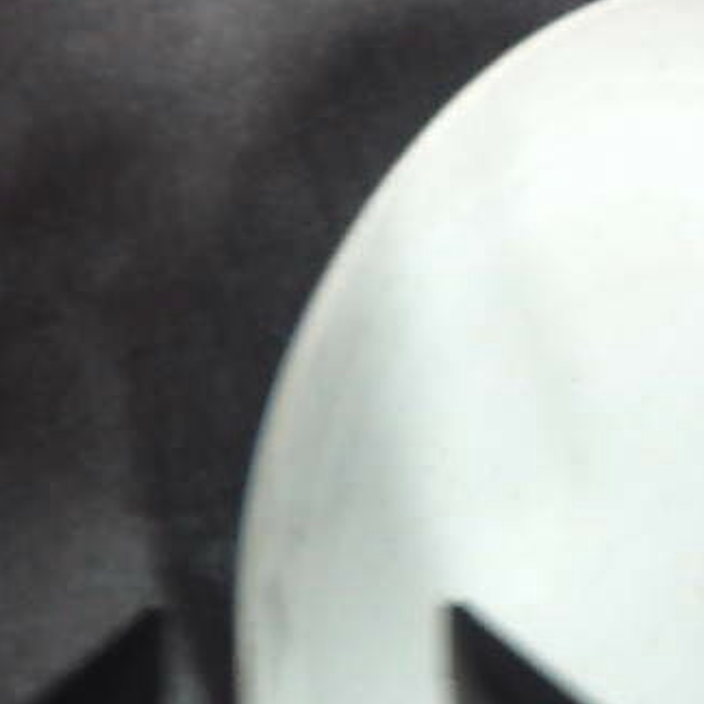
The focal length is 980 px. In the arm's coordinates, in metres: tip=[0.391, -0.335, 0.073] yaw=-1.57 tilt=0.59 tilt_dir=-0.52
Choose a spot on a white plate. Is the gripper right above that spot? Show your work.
White plate: at (639, 418)
Where the gripper would land: (268, 620)
Gap right in the image ≈ 0.077 m
Gap up in the image ≈ 0.033 m
Image right, in the arm's axes = (cos(yaw), sin(yaw)) = (cos(-1.57), sin(-1.57)) = (0.001, -1.000)
Image up, in the arm's axes = (-sin(yaw), cos(yaw)) = (1.000, 0.001)
Move = gap right * image right + gap up * image up = 0.077 * (0.001, -1.000) + 0.033 * (1.000, 0.001) = (0.033, -0.077) m
Target = tip + move = (0.391, -0.335) + (0.033, -0.077) = (0.424, -0.412) m
Distance to move = sqrt(0.033^2 + (-0.077)^2) = 0.084 m
Lined up (within 0.02 m)? 0.084 >= 0.02, so no
